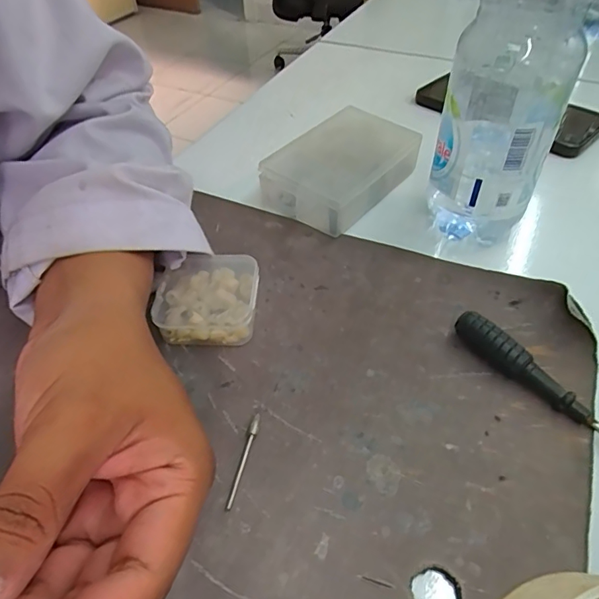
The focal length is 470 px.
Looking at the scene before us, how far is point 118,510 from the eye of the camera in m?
0.161

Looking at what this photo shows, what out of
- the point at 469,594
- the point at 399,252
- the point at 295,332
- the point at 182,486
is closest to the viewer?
the point at 182,486

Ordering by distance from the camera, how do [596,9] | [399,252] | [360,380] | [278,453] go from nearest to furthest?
1. [278,453]
2. [360,380]
3. [399,252]
4. [596,9]

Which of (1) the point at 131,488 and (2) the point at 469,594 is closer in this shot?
(1) the point at 131,488

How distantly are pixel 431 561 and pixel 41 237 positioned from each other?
0.226 m

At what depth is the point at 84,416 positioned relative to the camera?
15.1 centimetres

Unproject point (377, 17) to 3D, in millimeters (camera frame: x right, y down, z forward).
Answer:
(161, -586, 975)

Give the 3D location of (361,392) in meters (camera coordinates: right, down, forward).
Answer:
(0.032, 0.048, 0.244)

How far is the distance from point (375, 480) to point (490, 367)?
3.60 inches

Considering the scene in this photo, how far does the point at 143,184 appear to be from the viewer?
0.237m

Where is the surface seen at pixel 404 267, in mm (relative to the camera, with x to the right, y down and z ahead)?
(69, -21, 311)

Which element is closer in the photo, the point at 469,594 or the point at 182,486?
the point at 182,486

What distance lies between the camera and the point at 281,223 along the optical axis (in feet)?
1.130

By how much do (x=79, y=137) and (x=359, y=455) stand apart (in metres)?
0.237

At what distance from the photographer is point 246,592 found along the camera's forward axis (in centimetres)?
18.3

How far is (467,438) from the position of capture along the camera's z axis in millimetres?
225

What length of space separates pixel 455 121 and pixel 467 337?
0.126 m

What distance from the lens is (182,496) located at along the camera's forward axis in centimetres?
15.6

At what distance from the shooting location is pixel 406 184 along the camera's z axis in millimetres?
388

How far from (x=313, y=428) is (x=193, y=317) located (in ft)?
0.307

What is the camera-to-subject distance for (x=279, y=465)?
218 millimetres

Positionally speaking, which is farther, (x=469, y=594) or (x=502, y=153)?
(x=502, y=153)

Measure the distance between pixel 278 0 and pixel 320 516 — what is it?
92.79 inches
